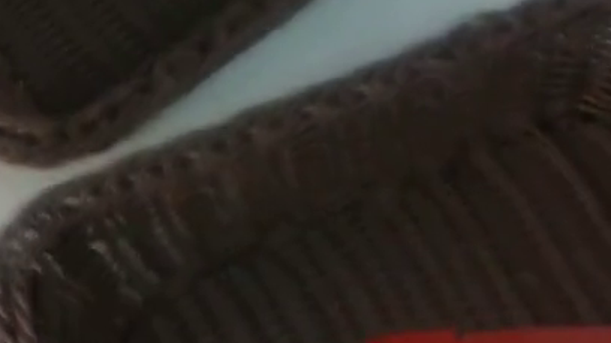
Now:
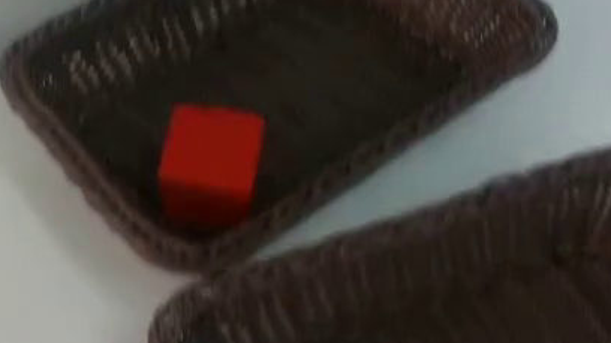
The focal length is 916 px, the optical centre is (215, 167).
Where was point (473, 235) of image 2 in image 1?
[437, 100]
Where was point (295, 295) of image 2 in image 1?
[195, 195]
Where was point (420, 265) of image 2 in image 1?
[364, 143]
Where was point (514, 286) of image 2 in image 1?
[486, 160]
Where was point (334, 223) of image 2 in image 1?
[255, 79]
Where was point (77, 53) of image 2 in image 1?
out of view
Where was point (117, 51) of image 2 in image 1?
out of view
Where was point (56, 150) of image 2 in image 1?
out of view
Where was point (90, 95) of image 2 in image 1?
out of view
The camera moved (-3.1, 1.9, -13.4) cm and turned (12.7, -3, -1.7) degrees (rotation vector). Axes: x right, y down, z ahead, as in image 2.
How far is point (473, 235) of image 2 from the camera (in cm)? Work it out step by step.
Same point in image 1: (437, 100)
Lens distortion: small
Without the rotation = (437, 100) rotated by (-12.7, 3, 1.7) degrees = (490, 312)
Parallax in y = 312 - 235 = 77 px
Pixels from centre = 312 - 167 = 145 px
Depth = (focal length * move down - pixels from centre * move ahead) / parallax = (916 * 1.9 - 145 * (-13.4)) / 77 = (1740.4 - (-1943)) / 77 = 3683.4 / 77 = 47.8 cm
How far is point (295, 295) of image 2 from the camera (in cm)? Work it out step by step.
Same point in image 1: (195, 195)
Lens distortion: small
Without the rotation = (195, 195) rotated by (-12.7, 3, 1.7) degrees = (239, 403)
Parallax in y = 403 - 295 = 108 px
Pixels from centre = 403 - 167 = 236 px
Depth = (focal length * move down - pixels from centre * move ahead) / parallax = (916 * 1.9 - 236 * (-13.4)) / 108 = (1740.4 - (-3162.4)) / 108 = 4902.8 / 108 = 45.4 cm
